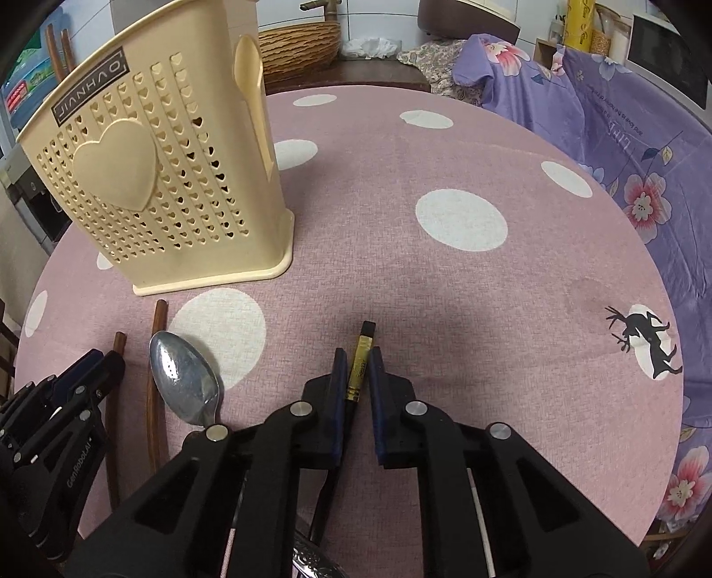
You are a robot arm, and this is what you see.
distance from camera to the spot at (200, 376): 4.6 inches.
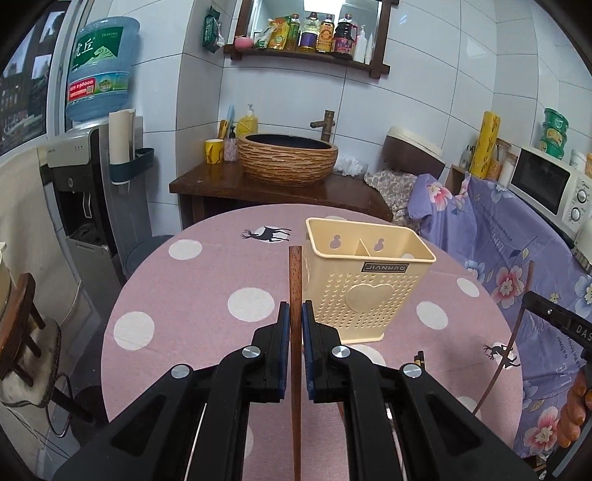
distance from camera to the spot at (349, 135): 40.5 inches.
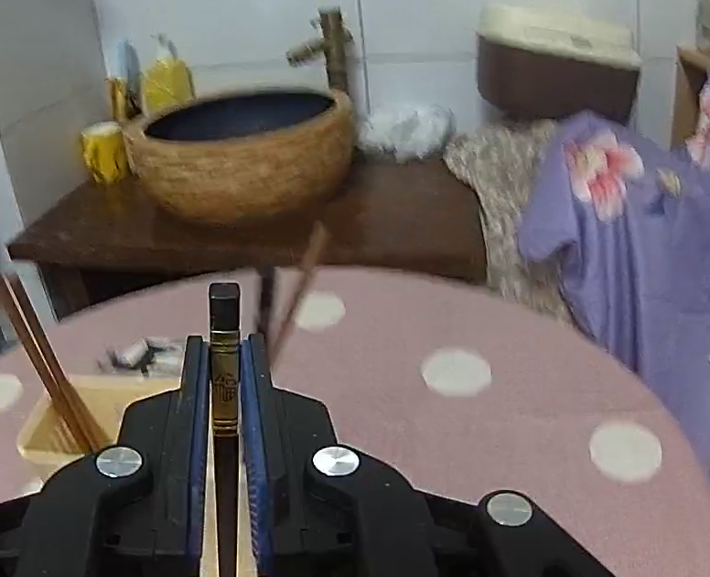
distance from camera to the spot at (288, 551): 2.8 inches.
